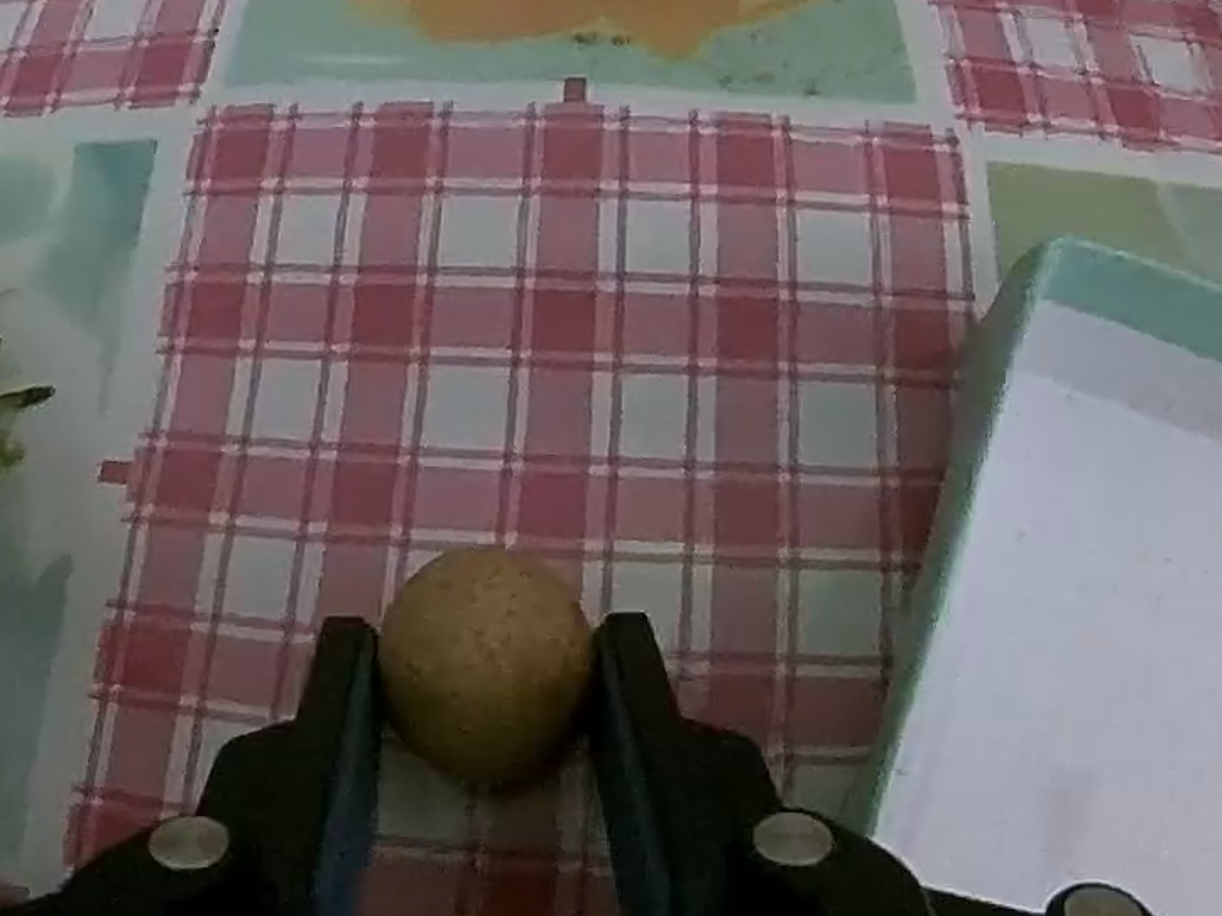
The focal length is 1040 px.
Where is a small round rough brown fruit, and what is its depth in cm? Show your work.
Position in the image: (482, 627)
Endpoints: (432, 762), (533, 560)
Size in pixels = sqrt((533 - 432)^2 + (762 - 560)^2) = 226 px
Physical size ≈ 2.5 cm
Depth = focal length * physical size / size in pixels = 1040 * 2.5 / 226 = 11.5 cm
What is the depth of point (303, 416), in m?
0.146
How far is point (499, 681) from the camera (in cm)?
10.5
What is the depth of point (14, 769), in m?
0.129
